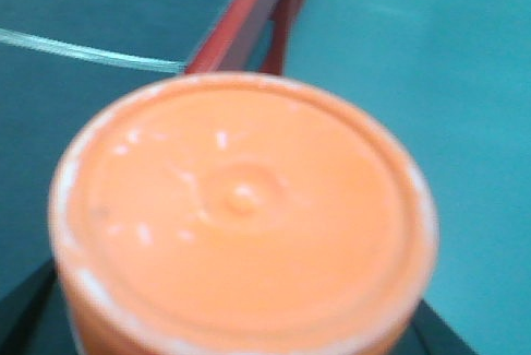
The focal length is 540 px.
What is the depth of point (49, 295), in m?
0.098
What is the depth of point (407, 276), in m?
0.072
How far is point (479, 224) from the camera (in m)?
1.902
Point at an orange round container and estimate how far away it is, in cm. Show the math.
Position in the image: (243, 225)
Opposite edges: (53, 247), (435, 247)
Size in pixels = 435 − 53 = 382 px
Real size ≈ 5.2 cm
Distance from the camera = focal length × real size ÷ size in pixels = 540 × 5.2 ÷ 382 = 7.4 cm
